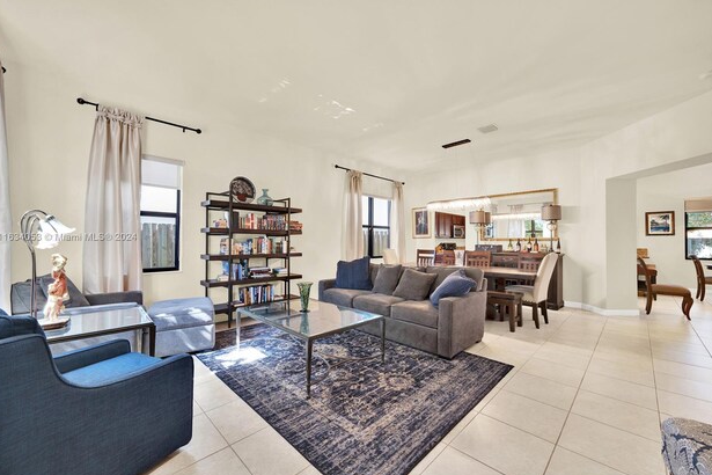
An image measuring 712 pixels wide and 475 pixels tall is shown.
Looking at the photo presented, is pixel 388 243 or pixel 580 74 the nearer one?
pixel 580 74

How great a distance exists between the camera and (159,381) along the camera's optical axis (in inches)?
58.5

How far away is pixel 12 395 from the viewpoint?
1.02 meters

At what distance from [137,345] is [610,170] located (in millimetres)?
6590

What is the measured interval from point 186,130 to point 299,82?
1.86m

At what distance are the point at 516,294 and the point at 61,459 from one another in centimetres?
435

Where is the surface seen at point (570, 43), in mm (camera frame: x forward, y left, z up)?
(2405, -1806, 1633)

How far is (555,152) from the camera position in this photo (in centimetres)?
524

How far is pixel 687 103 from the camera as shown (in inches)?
134

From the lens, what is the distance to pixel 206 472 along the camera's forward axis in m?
1.50

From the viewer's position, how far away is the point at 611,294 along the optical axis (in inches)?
182

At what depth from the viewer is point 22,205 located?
2901mm

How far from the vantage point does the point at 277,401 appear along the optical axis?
2.13 meters

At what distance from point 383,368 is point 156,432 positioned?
1.74 metres

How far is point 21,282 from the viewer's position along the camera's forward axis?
2.77 metres

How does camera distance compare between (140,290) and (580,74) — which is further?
(140,290)

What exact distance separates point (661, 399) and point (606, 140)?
400 cm

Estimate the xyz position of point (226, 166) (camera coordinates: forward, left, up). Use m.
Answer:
(4.24, 1.90, 1.04)

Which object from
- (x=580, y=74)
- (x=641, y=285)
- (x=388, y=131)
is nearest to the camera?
(x=580, y=74)

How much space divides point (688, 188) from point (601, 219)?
12.6 feet

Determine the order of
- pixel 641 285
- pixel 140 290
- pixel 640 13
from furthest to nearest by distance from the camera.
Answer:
pixel 641 285 → pixel 140 290 → pixel 640 13

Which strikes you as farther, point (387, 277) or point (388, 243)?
point (388, 243)

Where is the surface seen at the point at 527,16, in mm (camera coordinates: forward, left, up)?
(2142, -1285, 1651)
